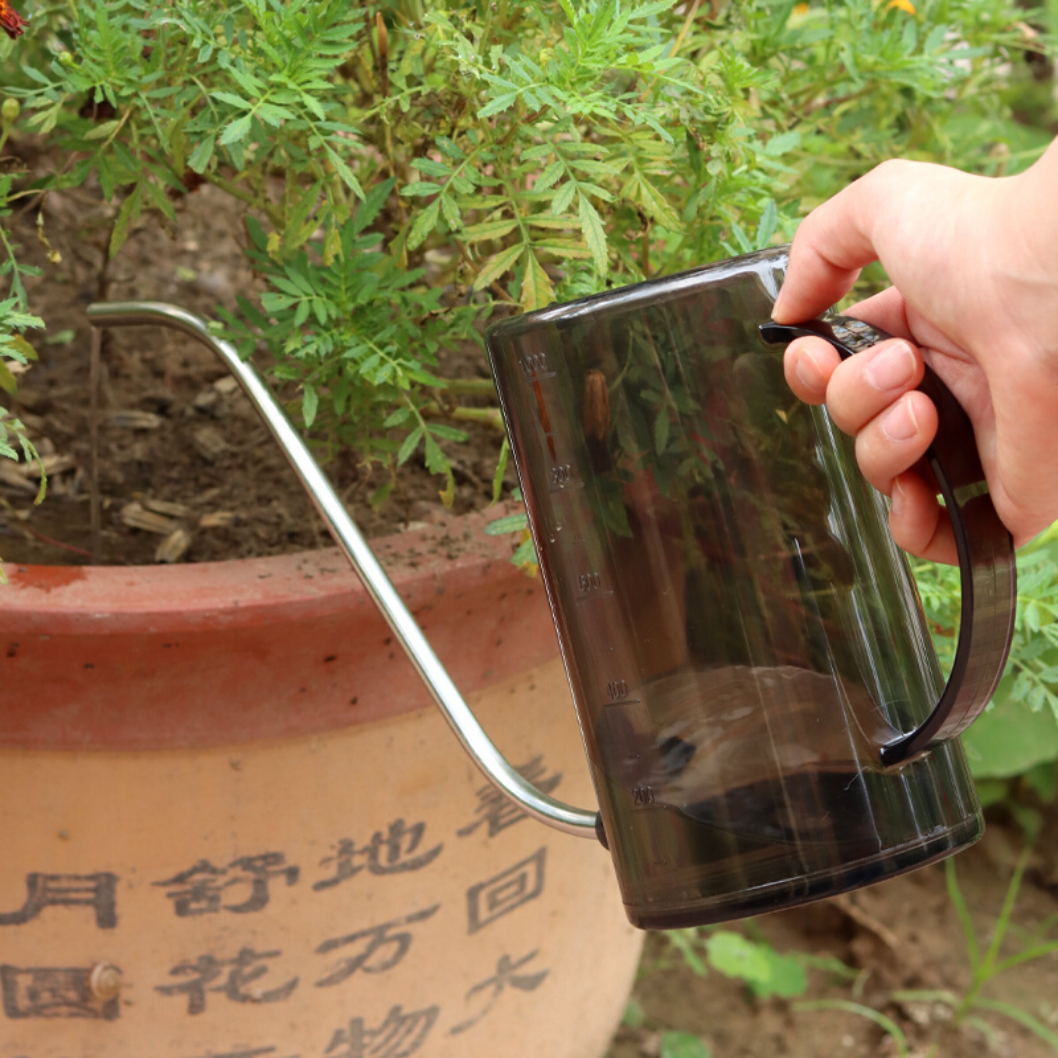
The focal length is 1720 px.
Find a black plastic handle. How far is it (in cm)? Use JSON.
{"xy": [971, 549], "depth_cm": 45.6}
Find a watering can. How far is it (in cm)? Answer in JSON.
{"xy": [717, 598], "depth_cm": 48.0}
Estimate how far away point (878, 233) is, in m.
0.478
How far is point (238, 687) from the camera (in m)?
0.618
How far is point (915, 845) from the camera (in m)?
0.482
